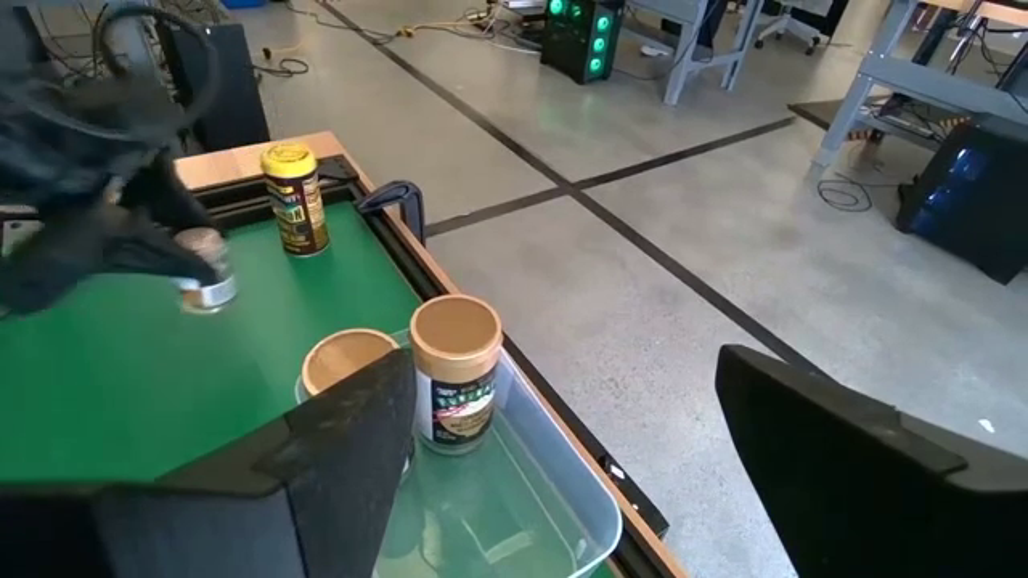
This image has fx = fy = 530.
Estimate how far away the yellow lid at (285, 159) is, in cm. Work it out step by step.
True size ≈ 4.9 cm
Opposite edges: (261, 159), (315, 159)
Size in the image = 315 - 261 = 54 px
Depth = focal length × true size / size in the image = 530 × 4.9 / 54 = 48.1 cm
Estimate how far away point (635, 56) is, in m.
3.423
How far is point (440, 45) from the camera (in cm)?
352.5
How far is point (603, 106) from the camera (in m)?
2.954
